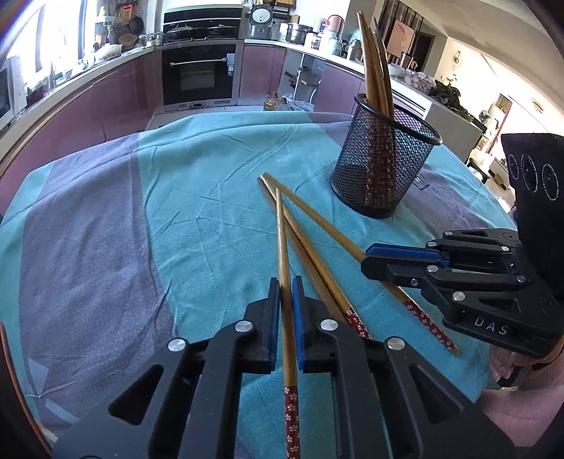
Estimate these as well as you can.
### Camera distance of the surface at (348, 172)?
Roughly 8 in.

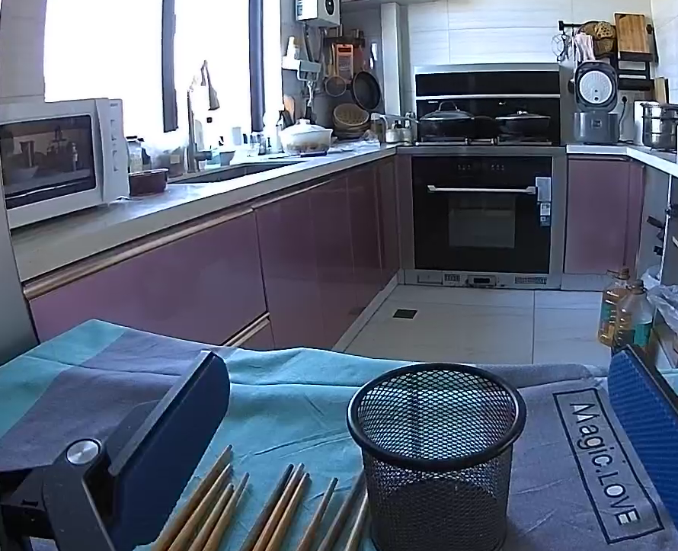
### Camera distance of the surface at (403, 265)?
Roughly 105 in.

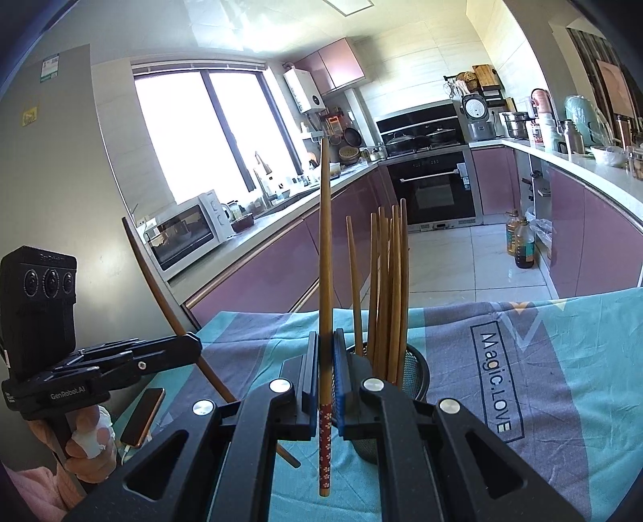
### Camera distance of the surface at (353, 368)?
Roughly 4 in.

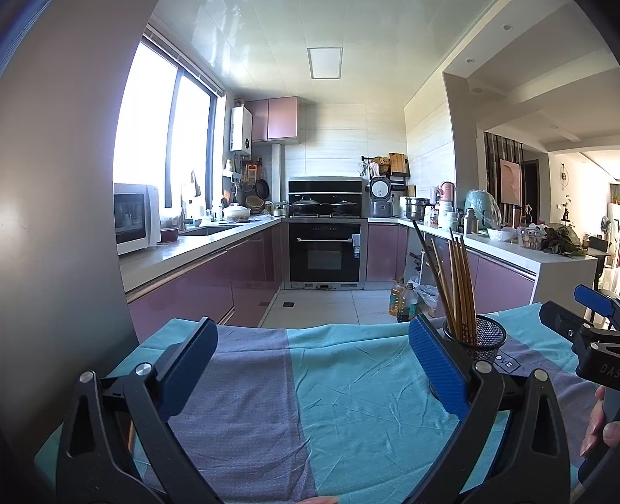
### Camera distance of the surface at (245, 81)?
Roughly 78 in.

